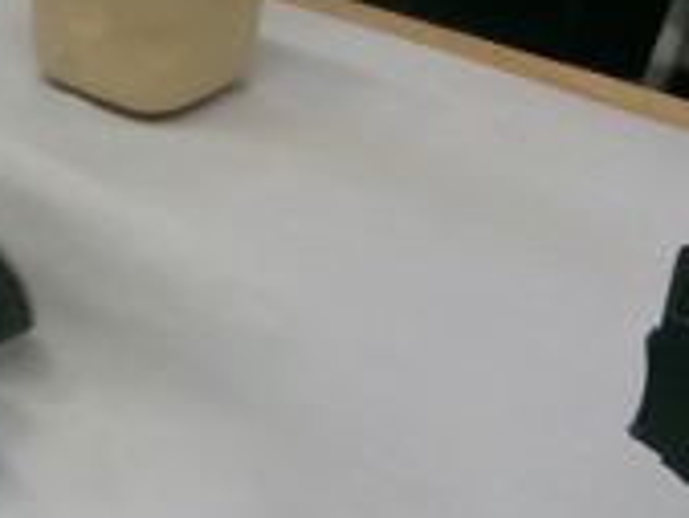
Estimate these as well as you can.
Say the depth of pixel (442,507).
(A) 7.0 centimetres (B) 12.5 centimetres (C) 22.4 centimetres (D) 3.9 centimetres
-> C
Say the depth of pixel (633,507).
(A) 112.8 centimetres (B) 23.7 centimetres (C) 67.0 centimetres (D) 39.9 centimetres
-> B
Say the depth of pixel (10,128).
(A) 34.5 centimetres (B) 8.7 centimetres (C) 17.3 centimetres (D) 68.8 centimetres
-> A
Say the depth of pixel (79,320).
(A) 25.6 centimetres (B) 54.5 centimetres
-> A
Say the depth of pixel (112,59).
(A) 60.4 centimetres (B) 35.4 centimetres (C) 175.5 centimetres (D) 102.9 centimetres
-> B
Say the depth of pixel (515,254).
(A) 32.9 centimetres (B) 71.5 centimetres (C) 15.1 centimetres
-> A
